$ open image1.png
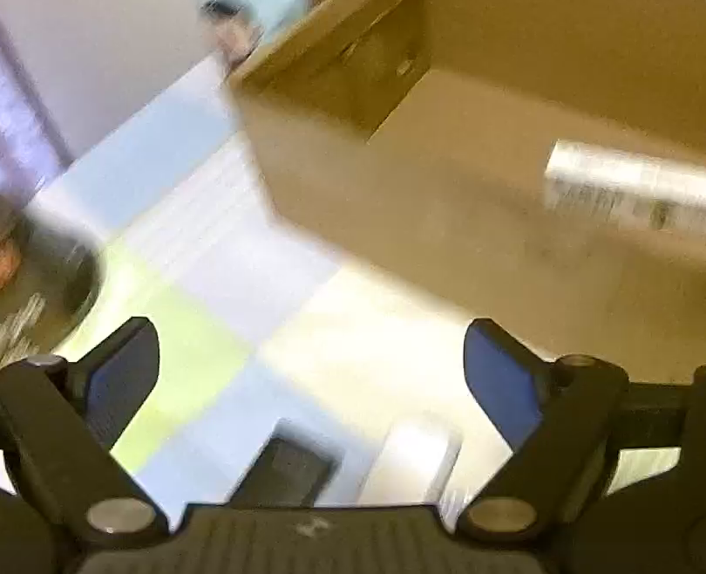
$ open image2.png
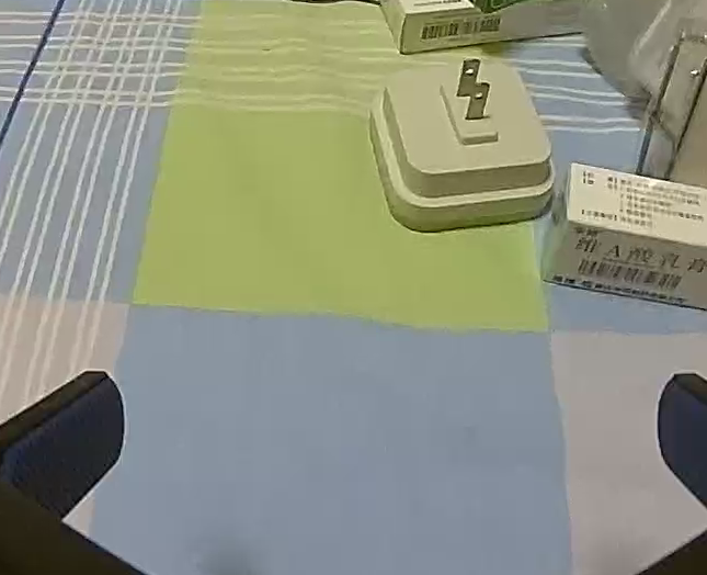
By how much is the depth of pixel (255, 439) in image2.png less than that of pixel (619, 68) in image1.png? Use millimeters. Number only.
167
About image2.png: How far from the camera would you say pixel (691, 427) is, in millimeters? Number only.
124
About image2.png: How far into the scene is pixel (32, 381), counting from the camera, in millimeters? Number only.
262
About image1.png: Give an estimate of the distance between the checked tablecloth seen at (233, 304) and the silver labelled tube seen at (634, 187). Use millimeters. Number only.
268
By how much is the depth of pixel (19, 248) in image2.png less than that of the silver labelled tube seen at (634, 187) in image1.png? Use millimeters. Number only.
75
